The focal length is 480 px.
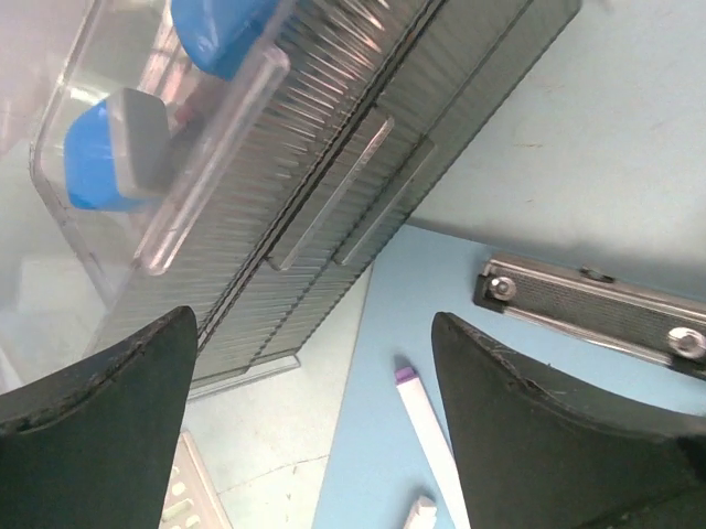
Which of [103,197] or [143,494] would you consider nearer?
[143,494]

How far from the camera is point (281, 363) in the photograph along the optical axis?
0.290 meters

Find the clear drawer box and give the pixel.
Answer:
[342,143]

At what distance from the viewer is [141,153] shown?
0.585ft

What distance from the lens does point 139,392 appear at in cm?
9.9

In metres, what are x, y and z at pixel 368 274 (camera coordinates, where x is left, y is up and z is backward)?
(-0.009, -0.006, -0.274)

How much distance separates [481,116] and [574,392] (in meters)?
0.167

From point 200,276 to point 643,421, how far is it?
5.17 inches

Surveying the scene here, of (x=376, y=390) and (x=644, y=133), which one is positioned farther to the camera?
(x=376, y=390)

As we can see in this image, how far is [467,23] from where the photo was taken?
0.164 m

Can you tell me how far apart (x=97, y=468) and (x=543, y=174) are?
0.215 m

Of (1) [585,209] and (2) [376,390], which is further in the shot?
(2) [376,390]

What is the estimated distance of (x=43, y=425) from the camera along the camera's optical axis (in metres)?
0.064

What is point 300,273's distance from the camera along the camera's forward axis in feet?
0.694

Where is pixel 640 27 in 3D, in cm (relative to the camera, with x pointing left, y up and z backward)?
(-12.2, 10.1, -21.0)

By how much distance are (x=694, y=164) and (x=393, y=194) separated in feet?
0.399

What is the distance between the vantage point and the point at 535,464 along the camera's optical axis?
8.0 centimetres

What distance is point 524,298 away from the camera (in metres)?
0.224
